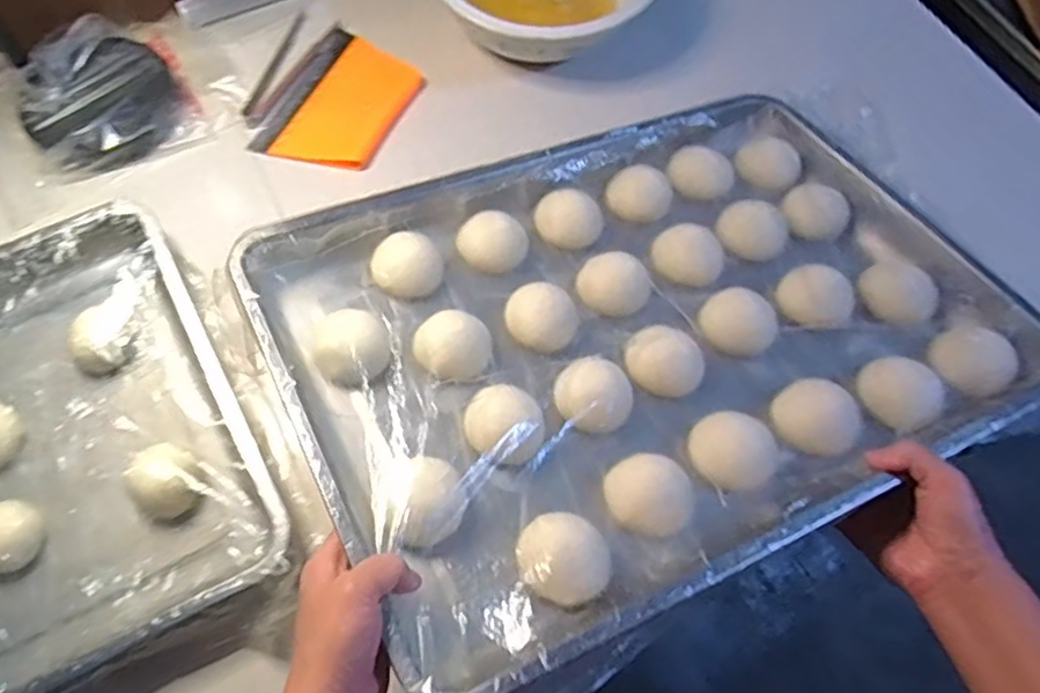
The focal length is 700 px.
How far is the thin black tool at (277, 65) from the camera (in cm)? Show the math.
Edges: (305, 12), (243, 118)
Physical size across the view: about 14.0 cm
Size in pixels = sqrt((305 - 243)^2 + (118 - 12)^2) = 123 px
Distance from the camera = focal length * physical size / size in pixels = 700 * 14.0 / 123 = 79.7 cm
